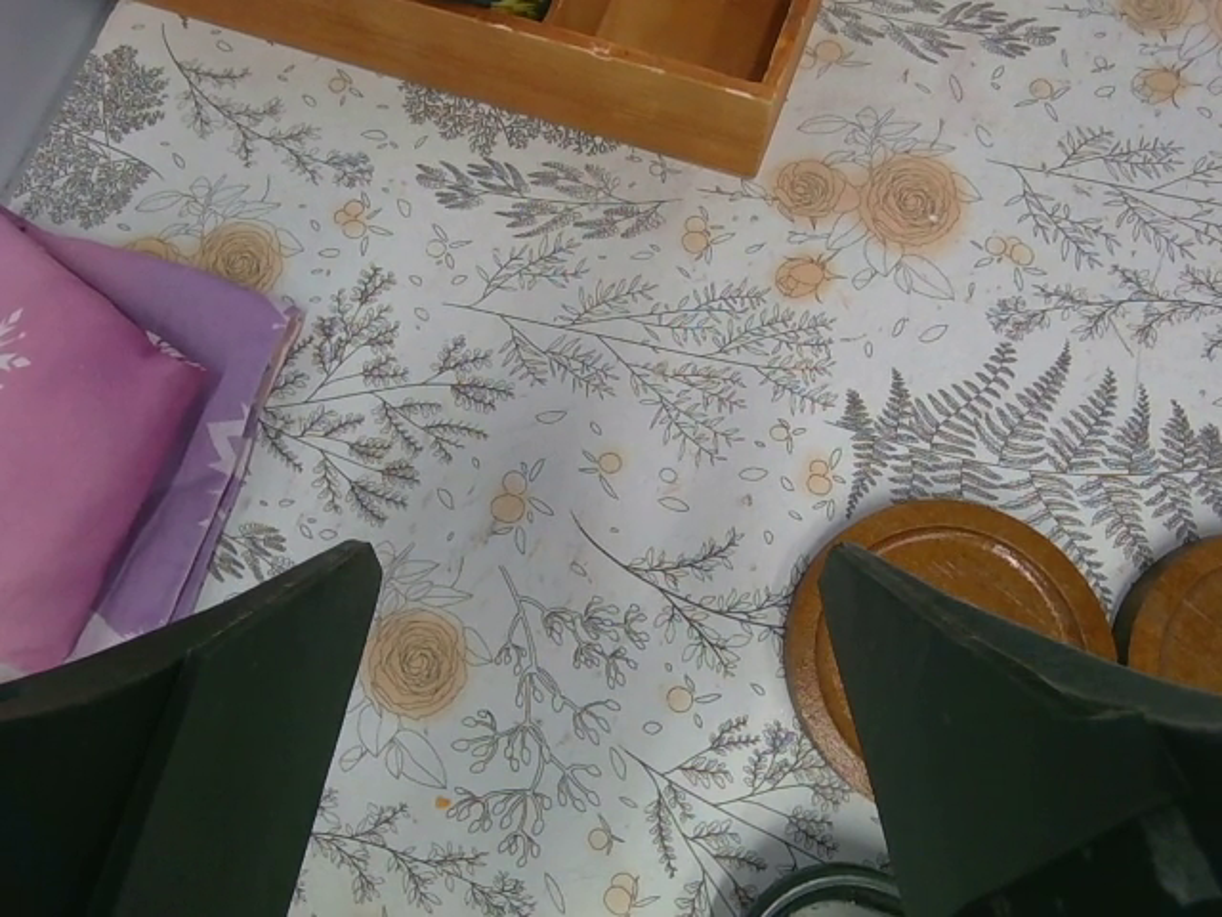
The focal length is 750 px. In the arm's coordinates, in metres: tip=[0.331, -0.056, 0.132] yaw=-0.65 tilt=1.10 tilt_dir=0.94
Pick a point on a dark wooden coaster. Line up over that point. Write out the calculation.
Dark wooden coaster: at (974, 553)
Going straight down, the gripper lands at: (613, 597)
Gap right in the picture ~ 0.127 m
Gap up in the picture ~ 0.013 m
Picture right, in the arm's axes = (cos(yaw), sin(yaw)) = (cos(-0.65), sin(-0.65)) = (0.796, -0.605)
Picture up, in the arm's axes = (-sin(yaw), cos(yaw)) = (0.605, 0.796)
Move = gap right * picture right + gap up * picture up = 0.127 * (0.796, -0.605) + 0.013 * (0.605, 0.796) = (0.109, -0.066) m
Goal = tip + move = (0.331, -0.056) + (0.109, -0.066) = (0.440, -0.122) m
Distance to move = sqrt(0.109**2 + (-0.066)**2) = 0.127 m
Lined up before moving (within 0.02 m)? 0.127 >= 0.02, so no
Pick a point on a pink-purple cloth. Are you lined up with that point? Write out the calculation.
Pink-purple cloth: at (222, 325)
Going straight down, the gripper lands at: (613, 597)
Gap right in the picture ~ -0.150 m
Gap up in the picture ~ 0.101 m
Picture right, in the arm's axes = (cos(yaw), sin(yaw)) = (cos(-0.65), sin(-0.65)) = (0.796, -0.605)
Picture up, in the arm's axes = (-sin(yaw), cos(yaw)) = (0.605, 0.796)
Move = gap right * picture right + gap up * picture up = -0.150 * (0.796, -0.605) + 0.101 * (0.605, 0.796) = (-0.058, 0.171) m
Goal = tip + move = (0.331, -0.056) + (-0.058, 0.171) = (0.273, 0.115) m
Distance to move = sqrt((-0.058)**2 + 0.171**2) = 0.181 m
Lined up (within 0.02 m)? 0.181 >= 0.02, so no
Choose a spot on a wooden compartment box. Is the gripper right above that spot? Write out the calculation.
Wooden compartment box: at (676, 77)
Going straight down, the gripper lands at: (613, 597)
Gap right in the picture ~ 0.024 m
Gap up in the picture ~ 0.179 m
Picture right, in the arm's axes = (cos(yaw), sin(yaw)) = (cos(-0.65), sin(-0.65)) = (0.796, -0.605)
Picture up, in the arm's axes = (-sin(yaw), cos(yaw)) = (0.605, 0.796)
Move = gap right * picture right + gap up * picture up = 0.024 * (0.796, -0.605) + 0.179 * (0.605, 0.796) = (0.127, 0.128) m
Goal = tip + move = (0.331, -0.056) + (0.127, 0.128) = (0.458, 0.072) m
Distance to move = sqrt(0.127**2 + 0.128**2) = 0.180 m
Lined up (within 0.02 m)? 0.180 >= 0.02, so no
